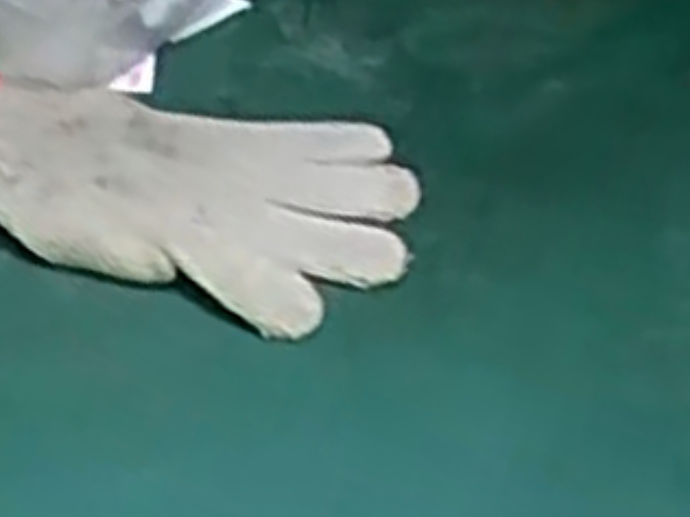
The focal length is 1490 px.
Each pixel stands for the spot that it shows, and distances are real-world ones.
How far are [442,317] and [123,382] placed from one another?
123 millimetres

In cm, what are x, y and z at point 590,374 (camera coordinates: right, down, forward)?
(8.8, 4.2, 55.3)

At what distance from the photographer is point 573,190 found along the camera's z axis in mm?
641

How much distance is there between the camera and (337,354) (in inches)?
21.59

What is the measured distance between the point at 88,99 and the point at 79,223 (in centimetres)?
10.0

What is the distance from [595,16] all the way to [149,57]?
226 millimetres

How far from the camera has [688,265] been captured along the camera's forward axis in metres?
0.613

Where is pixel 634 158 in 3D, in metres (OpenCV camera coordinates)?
(0.124, -0.044, 0.657)

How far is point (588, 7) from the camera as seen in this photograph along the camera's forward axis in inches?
30.25

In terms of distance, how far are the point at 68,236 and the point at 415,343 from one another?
0.138m

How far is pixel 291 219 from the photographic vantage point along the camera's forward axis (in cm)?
60.1

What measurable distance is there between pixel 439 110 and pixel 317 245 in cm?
12.8

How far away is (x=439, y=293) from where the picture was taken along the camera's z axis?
0.579 m

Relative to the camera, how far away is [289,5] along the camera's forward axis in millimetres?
754

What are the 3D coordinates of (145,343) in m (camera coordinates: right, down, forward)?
(-0.074, 0.031, 0.547)

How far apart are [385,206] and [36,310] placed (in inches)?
5.99

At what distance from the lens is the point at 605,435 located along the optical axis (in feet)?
1.732

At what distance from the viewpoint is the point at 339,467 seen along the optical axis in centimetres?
51.2
